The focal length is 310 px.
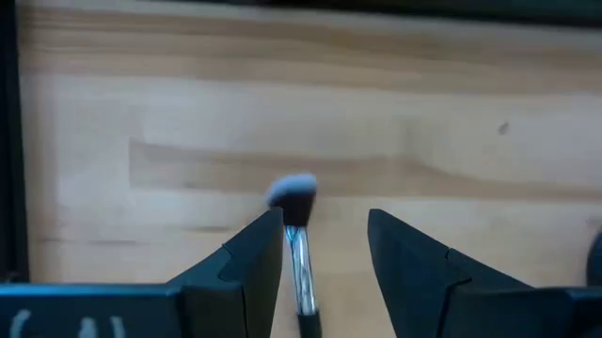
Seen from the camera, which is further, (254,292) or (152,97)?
(152,97)

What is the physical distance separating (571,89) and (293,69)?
0.152 m

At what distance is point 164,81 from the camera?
0.146 meters

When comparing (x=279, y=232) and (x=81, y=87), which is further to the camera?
(x=81, y=87)

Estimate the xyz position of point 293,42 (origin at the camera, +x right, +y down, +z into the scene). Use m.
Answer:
(-0.005, -0.064, 0.149)

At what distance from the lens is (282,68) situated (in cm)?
15.0

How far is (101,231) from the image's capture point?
0.500ft

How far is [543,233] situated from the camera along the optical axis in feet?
0.573

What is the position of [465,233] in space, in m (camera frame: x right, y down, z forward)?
(0.091, 0.034, 0.170)

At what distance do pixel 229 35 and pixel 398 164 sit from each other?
0.107m

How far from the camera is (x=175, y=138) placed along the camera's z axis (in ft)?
0.491

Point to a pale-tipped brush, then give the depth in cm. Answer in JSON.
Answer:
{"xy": [297, 235], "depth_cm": 15.8}

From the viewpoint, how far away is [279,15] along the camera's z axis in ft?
0.480

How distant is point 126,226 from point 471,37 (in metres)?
0.202

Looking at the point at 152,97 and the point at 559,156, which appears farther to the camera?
the point at 559,156

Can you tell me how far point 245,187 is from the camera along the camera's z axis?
15.6 cm

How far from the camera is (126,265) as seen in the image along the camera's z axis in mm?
156

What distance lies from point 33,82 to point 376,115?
16.5cm
